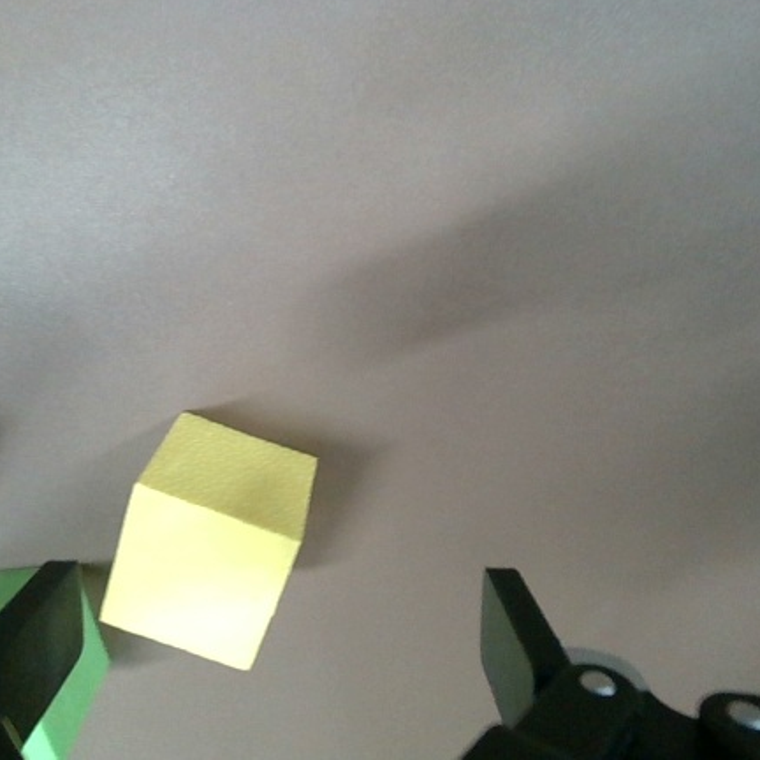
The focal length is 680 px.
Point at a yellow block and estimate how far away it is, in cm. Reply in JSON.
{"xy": [211, 532], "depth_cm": 23.8}
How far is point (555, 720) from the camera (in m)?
0.096
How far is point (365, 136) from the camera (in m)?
0.246
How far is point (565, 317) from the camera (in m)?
0.264
